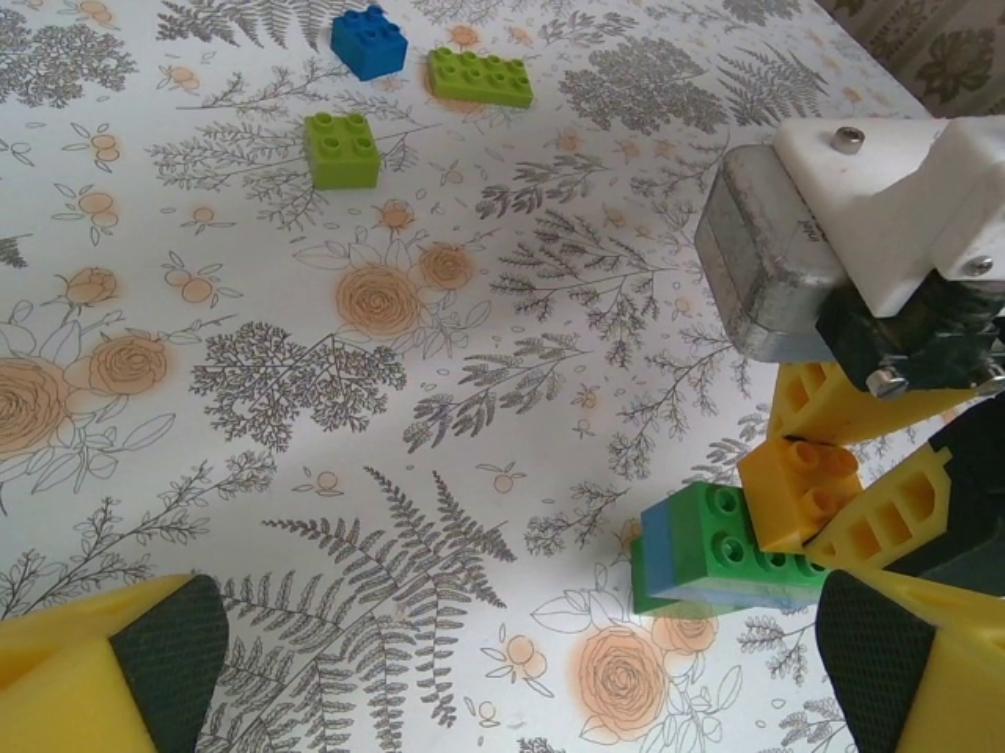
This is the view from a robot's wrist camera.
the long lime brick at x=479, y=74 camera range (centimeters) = 37.3
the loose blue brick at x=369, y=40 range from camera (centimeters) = 34.1
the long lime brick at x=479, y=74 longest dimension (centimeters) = 6.4
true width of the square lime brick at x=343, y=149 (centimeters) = 3.4
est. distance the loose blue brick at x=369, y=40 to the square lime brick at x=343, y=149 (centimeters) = 8.7
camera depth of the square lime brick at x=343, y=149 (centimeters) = 30.1
